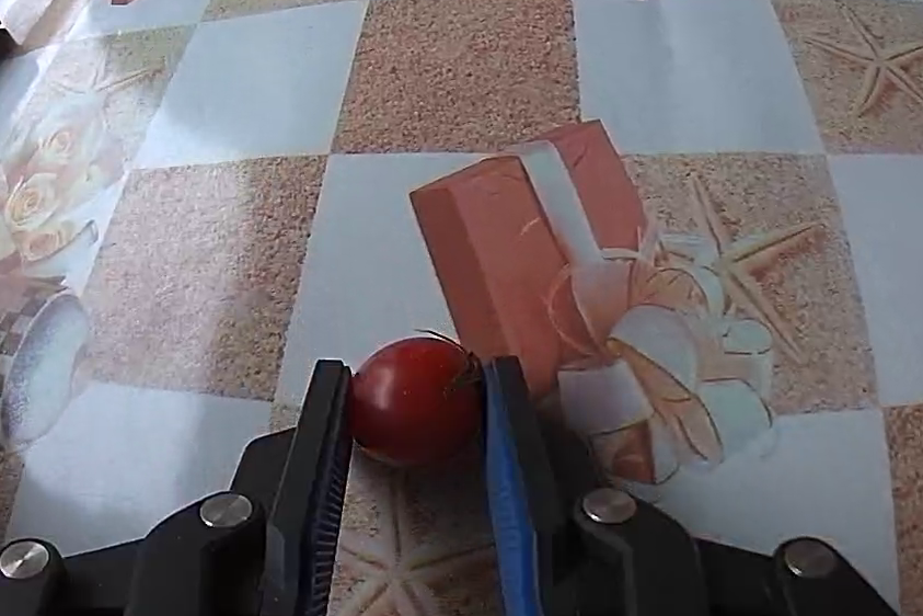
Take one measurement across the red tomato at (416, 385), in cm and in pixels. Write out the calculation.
Real size ≈ 2.3 cm
Edge pixels: (416, 334), (416, 467)
Apparent size = 467 - 334 = 133 px
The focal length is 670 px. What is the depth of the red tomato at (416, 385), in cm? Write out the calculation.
Depth = focal length · real size / apparent size = 670 · 2.3 / 133 = 11.6 cm
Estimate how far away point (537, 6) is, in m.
0.194
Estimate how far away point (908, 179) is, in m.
0.137
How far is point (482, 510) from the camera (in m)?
0.117
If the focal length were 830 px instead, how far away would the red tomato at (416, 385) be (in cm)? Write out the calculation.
Depth = focal length · real size / apparent size = 830 · 2.3 / 133 = 14.4 cm
